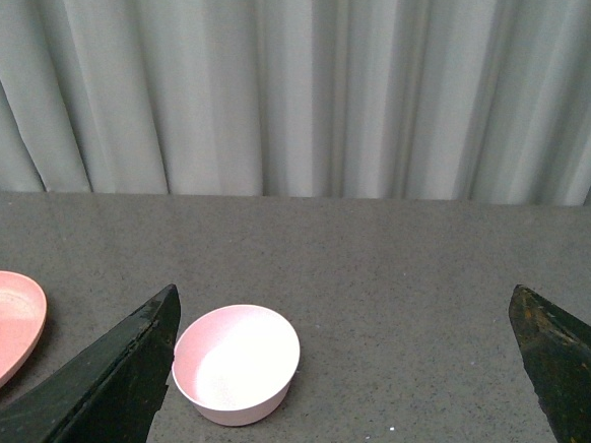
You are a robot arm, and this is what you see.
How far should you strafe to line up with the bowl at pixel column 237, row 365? left 79 millimeters
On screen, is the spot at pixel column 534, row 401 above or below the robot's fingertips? below
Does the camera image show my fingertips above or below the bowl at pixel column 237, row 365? above
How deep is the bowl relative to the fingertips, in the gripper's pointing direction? 209 millimeters
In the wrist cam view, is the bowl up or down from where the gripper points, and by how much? down 293 millimeters
